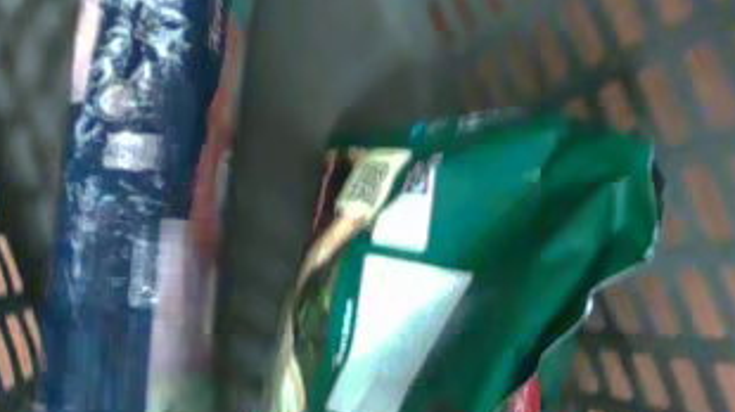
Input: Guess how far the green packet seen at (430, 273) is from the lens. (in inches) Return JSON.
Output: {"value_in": 11.1}
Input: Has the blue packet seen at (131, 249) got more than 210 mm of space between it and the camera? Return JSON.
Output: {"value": true}
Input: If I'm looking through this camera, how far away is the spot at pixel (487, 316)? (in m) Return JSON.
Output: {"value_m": 0.251}
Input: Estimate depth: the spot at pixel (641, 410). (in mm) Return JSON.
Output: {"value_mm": 360}
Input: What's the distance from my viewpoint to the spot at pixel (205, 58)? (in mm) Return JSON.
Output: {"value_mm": 294}
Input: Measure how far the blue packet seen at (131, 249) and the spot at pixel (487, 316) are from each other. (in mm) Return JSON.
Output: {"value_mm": 125}
